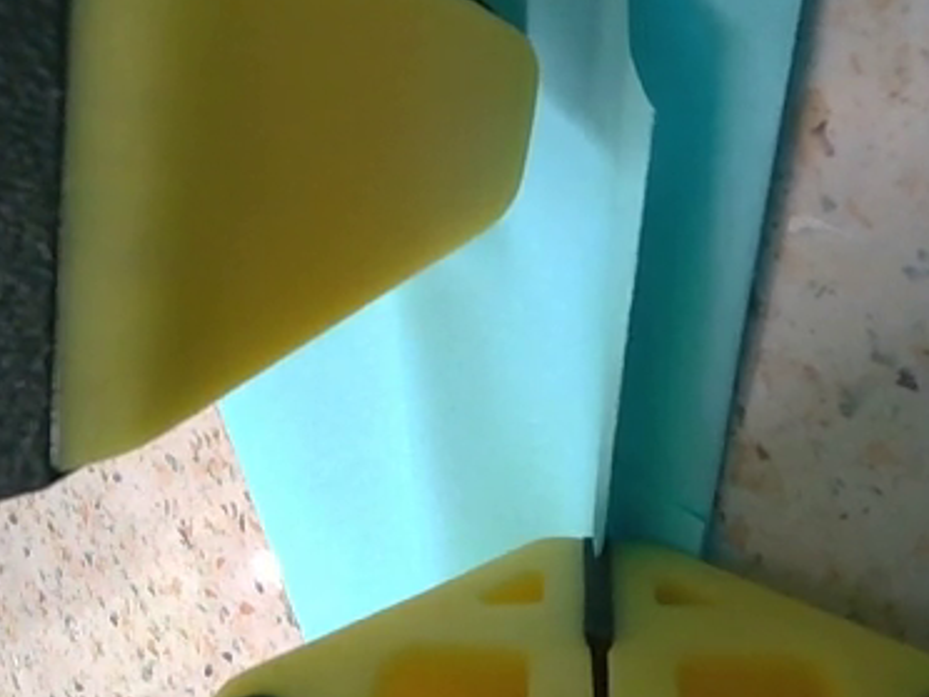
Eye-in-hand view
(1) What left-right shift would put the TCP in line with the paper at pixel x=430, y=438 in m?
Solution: Left: 0.019 meters
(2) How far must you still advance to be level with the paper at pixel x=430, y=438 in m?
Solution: 0.018 meters
